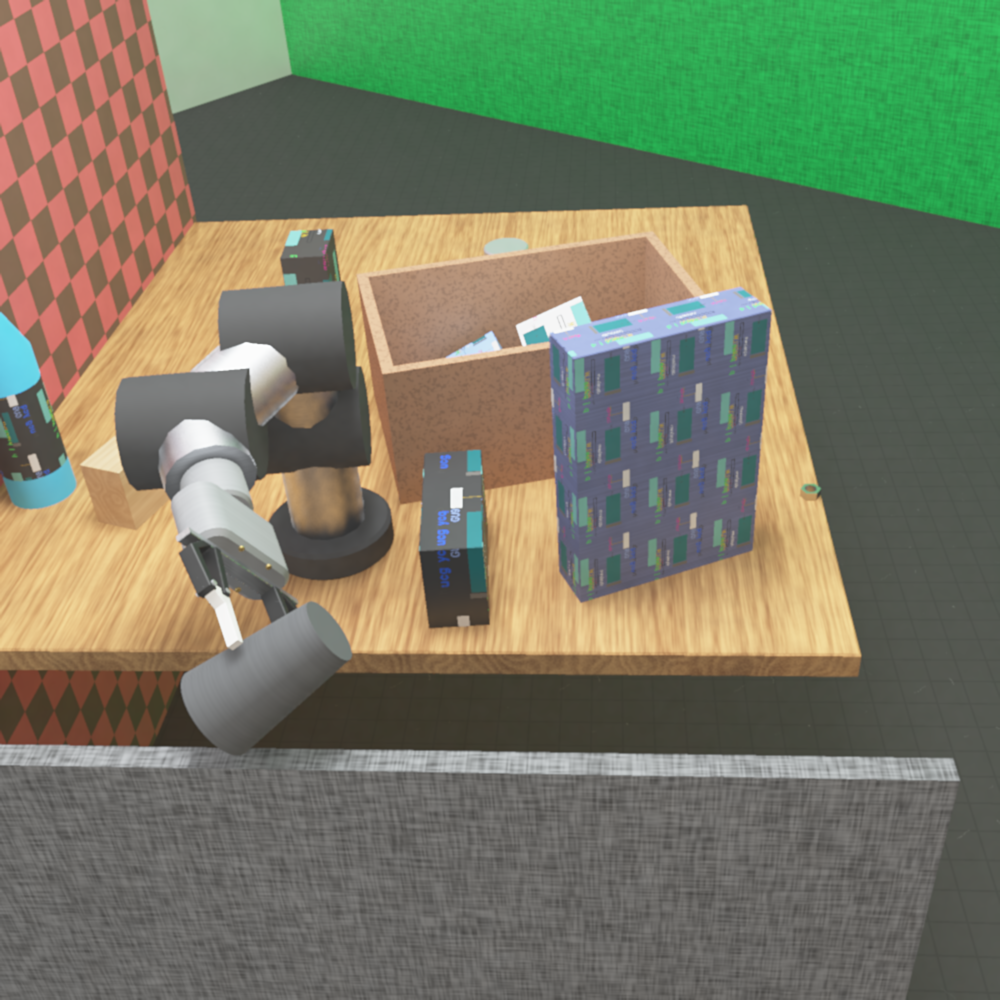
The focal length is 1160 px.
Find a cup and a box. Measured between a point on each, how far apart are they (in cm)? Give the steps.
Cup: at (264, 677), depth ≈ 82.2 cm
Box: at (657, 439), depth ≈ 108.5 cm
Offset across the image ≈ 36.3 cm
Depth offset = 108.5 - 82.2 = 26.3 cm
Total distance = sqrt(offset across the image^2 + depth offset^2) = sqrt(36.3^2 + 26.3^2) = 44.8 cm
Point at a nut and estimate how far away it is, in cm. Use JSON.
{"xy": [810, 492], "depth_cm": 127.4}
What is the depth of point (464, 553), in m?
1.092
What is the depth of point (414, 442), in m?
1.278
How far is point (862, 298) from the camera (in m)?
2.967
